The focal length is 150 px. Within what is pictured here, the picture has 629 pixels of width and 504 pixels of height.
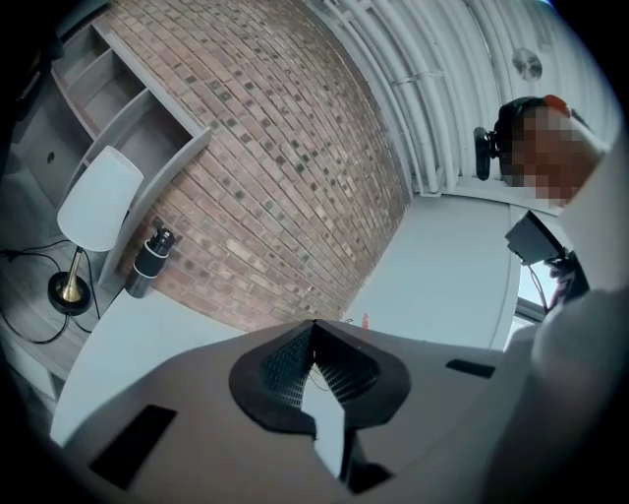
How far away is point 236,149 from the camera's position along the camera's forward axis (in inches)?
18.48

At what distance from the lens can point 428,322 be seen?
2.685ft

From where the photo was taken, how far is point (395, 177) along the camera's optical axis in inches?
45.04

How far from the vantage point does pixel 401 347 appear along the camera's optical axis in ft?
0.202

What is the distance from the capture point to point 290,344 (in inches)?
2.98

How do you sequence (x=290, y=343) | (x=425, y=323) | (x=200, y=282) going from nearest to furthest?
(x=290, y=343)
(x=200, y=282)
(x=425, y=323)

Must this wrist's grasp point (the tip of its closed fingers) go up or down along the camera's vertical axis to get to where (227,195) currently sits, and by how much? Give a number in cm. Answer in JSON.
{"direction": "up", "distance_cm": 25.9}

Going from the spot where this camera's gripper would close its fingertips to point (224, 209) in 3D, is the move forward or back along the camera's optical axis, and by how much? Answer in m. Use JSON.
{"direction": "forward", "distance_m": 0.400}

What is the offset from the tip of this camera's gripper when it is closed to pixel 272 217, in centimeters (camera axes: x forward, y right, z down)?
(52.1, -18.4, -19.6)

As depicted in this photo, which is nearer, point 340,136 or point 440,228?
point 340,136

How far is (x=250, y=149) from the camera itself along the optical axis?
0.498m

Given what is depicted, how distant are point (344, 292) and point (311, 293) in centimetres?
32.6

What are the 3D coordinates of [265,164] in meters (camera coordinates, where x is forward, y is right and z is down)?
(0.552, -0.194, -0.350)

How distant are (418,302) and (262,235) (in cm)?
113.5

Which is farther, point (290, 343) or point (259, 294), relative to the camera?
point (259, 294)

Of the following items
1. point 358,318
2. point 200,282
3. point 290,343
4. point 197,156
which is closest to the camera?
point 290,343

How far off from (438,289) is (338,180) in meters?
1.056

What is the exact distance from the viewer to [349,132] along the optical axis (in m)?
0.745

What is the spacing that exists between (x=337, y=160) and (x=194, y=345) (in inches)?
41.08

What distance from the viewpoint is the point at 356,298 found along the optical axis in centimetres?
119.7

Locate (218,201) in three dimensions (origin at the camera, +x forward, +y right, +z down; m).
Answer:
(0.490, -0.353, -0.181)

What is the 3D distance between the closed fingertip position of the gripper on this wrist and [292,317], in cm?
83.0

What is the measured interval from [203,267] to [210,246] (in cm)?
8.9

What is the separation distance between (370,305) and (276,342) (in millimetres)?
1212

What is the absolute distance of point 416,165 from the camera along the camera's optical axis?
1045mm

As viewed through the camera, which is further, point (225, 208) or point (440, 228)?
point (440, 228)

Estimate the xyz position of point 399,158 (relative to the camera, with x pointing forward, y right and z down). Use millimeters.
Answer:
(1134, 796, -834)
